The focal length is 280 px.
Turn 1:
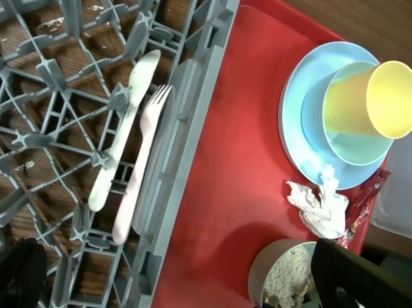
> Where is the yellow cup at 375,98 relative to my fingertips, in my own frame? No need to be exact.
20 cm right, 0 cm up and 20 cm forward.
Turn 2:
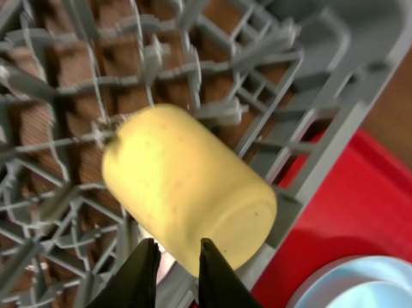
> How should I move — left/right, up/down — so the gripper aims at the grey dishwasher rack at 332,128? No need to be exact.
9 cm right and 1 cm up.
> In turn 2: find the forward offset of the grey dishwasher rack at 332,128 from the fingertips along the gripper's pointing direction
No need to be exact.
8 cm.
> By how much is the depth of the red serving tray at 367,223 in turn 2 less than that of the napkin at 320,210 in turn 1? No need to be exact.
6 cm.
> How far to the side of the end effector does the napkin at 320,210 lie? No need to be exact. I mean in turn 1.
17 cm right.
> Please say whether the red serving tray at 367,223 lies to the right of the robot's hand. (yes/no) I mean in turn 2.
Yes.
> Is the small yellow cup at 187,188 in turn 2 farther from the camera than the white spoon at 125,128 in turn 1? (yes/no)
No.
